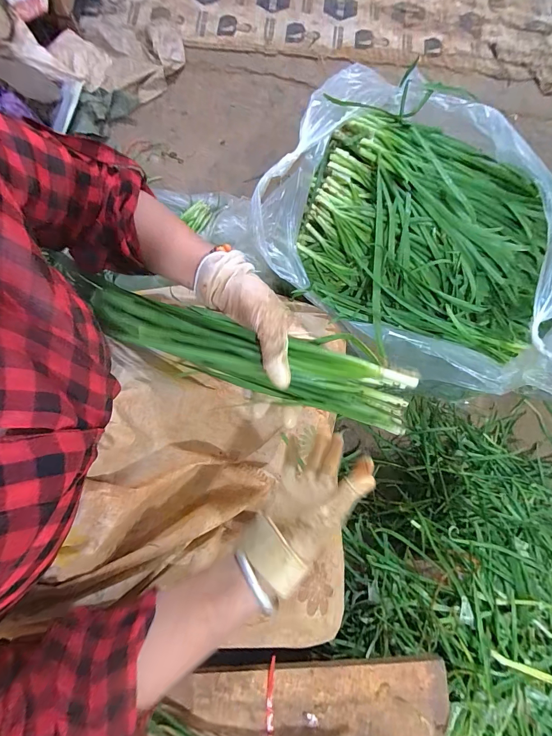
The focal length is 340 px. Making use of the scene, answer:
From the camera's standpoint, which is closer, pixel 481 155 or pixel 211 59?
pixel 481 155

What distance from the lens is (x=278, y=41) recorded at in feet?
4.222

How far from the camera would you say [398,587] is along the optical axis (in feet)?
1.886

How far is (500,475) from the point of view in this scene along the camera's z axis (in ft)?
2.782

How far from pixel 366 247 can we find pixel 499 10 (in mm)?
1560

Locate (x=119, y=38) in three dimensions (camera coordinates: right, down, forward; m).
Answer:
(-0.595, -1.249, 1.285)

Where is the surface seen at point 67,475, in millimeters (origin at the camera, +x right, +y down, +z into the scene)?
(-122, 63, 199)

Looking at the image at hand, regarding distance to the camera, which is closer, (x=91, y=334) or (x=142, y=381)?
(x=91, y=334)

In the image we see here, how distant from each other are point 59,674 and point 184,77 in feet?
5.536

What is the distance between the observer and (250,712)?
401 millimetres

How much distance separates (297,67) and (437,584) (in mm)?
1658

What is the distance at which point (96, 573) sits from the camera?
31.9 centimetres

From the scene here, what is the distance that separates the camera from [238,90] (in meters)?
1.264

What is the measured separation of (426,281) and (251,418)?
0.372m

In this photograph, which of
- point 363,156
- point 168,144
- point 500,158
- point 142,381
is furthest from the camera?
point 168,144

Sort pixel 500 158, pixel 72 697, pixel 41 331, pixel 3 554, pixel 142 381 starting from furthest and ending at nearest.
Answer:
1. pixel 500 158
2. pixel 142 381
3. pixel 72 697
4. pixel 41 331
5. pixel 3 554

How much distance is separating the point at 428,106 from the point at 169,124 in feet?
3.485

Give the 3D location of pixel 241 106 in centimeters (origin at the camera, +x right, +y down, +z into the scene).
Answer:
(-12.8, -96.7, 125.1)

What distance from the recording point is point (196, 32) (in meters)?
1.299

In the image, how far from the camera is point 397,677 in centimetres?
42.8

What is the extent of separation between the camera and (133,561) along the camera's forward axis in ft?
1.130

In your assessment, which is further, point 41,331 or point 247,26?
point 247,26

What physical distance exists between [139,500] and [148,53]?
166.0 centimetres
